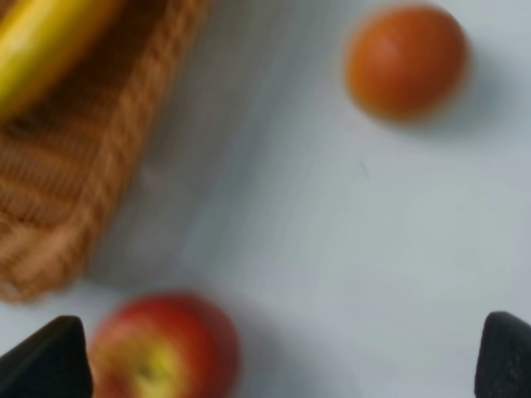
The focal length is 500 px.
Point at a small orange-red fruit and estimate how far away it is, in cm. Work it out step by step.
Pixel: (406, 59)
Edge pixels: (374, 16), (437, 105)
Size in pixels = sqrt((437 - 374)^2 + (105 - 16)^2) = 109 px
Actual size ≈ 6.0 cm
Distance = focal length * actual size / size in pixels = 500 * 6.0 / 109 = 27.5 cm
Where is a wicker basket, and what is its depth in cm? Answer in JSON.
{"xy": [82, 182], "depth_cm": 30.9}
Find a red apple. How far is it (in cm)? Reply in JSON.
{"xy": [161, 348], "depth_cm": 24.9}
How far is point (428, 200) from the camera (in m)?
0.307
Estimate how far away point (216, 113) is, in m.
0.322
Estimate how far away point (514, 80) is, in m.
0.307
